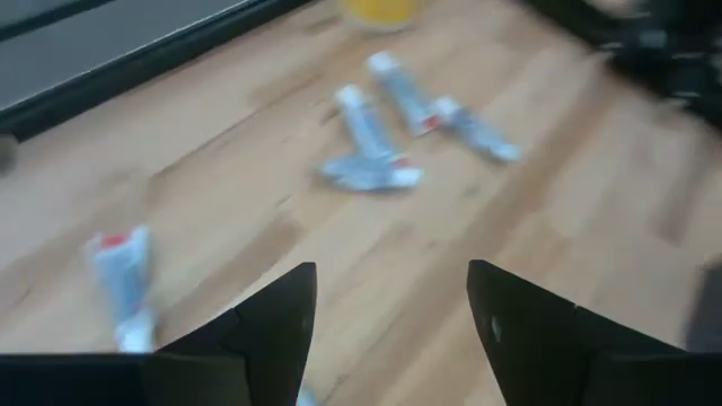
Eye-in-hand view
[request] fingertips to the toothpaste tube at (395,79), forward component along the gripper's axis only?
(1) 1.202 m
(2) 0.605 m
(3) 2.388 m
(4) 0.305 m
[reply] 4
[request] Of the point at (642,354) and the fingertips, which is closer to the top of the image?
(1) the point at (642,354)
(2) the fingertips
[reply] 2
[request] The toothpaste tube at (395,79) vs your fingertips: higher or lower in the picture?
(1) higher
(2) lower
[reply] 1
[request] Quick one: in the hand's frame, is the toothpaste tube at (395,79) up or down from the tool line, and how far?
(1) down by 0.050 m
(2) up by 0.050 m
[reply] 2
